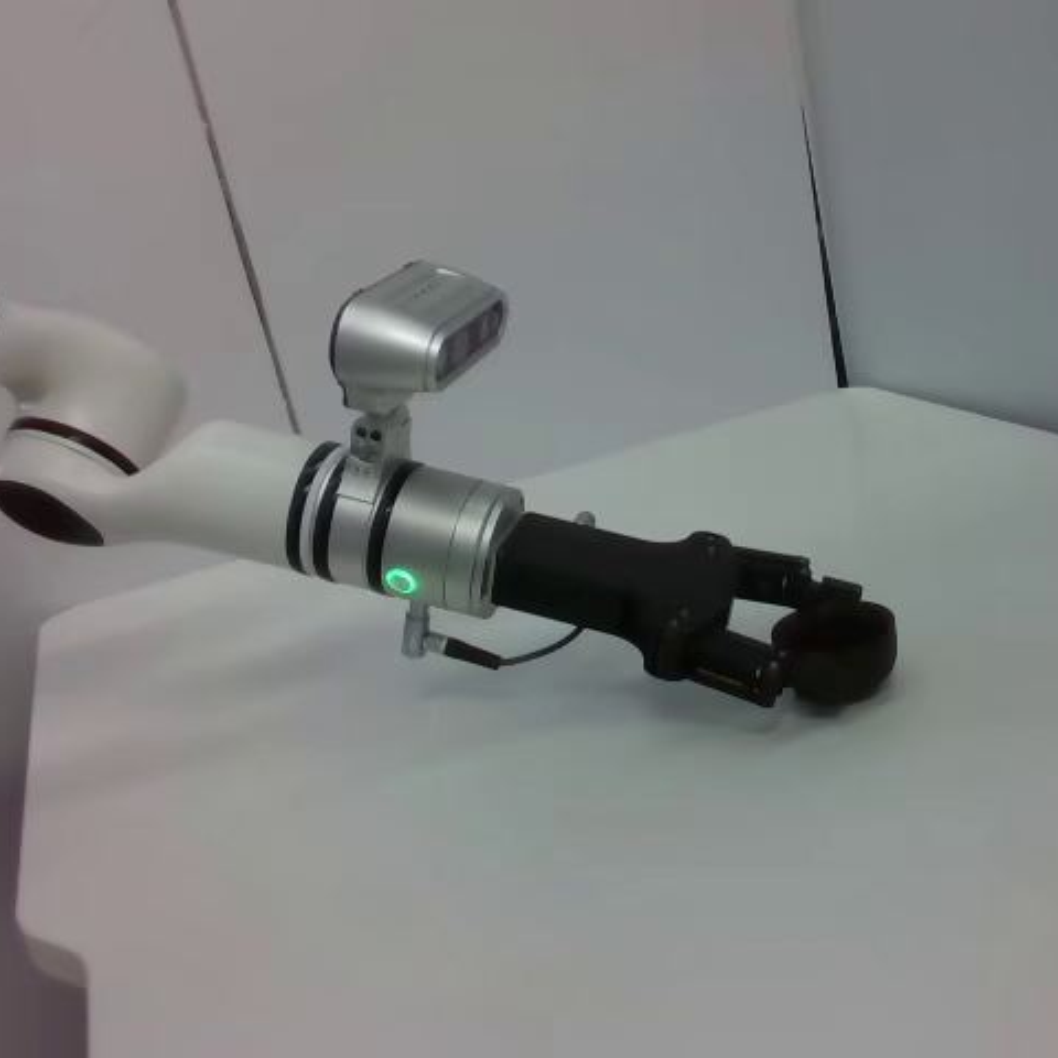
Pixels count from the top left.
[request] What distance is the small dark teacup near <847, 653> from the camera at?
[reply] 20.8 inches
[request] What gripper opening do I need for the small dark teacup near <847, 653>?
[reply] 1.8 inches
